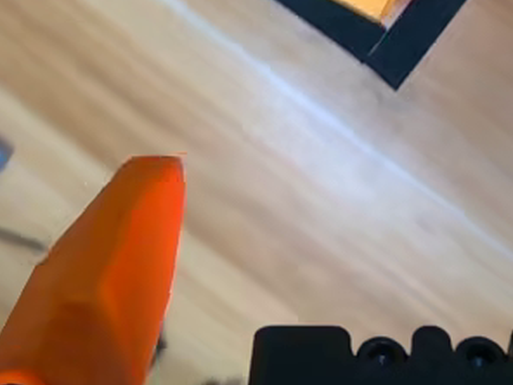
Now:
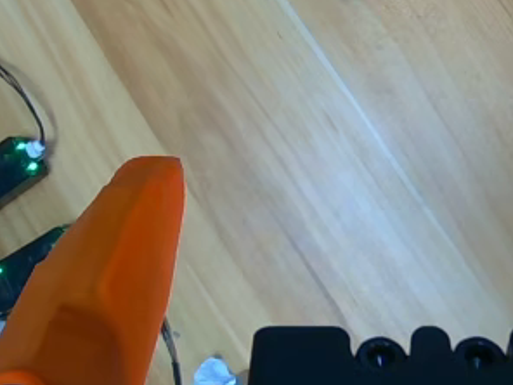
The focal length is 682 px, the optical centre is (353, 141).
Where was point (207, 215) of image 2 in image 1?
hidden
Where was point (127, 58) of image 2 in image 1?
[201, 220]
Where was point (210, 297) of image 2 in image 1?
out of view
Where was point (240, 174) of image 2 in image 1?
[350, 294]
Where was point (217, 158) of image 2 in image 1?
[323, 286]
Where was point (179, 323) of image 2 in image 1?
out of view
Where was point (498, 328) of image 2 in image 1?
out of view
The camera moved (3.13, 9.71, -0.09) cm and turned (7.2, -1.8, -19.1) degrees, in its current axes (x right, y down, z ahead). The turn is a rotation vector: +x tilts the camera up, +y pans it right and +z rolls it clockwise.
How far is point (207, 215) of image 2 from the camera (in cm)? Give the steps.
Match in image 1: hidden, so can't triangulate
Depth: about 32.6 cm
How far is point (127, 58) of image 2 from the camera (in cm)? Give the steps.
Match in image 1: (201, 220)
Lens distortion: small
Without the rotation = (201, 220) rotated by (-7.2, 1.8, 19.1) degrees = (189, 254)
Shift in y = 254 - 58 = 196 px
Pixels from centre = 254 - 141 = 113 px
Depth = (focal length * move down - pixels from centre * move ahead) / shift = (682 * 9.71 - 113 * (-0.09)) / 196 = (6622.22 - (-10.17)) / 196 = 6632.39 / 196 = 33.8 cm
